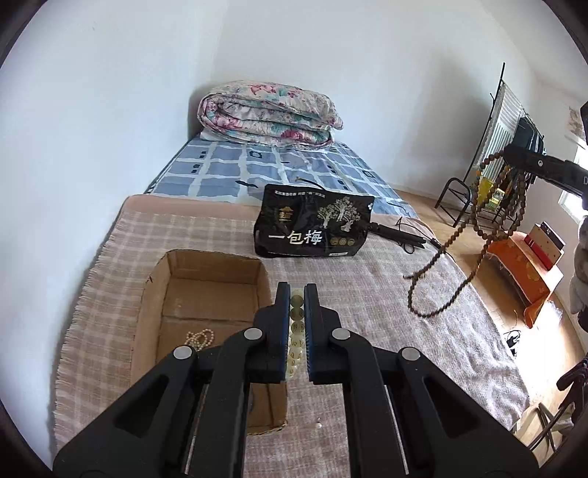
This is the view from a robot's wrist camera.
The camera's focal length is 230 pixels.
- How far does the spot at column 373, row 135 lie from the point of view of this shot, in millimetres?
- about 1645 millimetres
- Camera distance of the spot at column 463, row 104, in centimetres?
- about 148.5 centimetres
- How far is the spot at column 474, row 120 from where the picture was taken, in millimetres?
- about 1576 millimetres
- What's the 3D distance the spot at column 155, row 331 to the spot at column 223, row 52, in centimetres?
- about 158.2 centimetres
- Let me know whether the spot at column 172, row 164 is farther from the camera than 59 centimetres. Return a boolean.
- true
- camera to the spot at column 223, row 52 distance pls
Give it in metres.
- about 1.082 metres
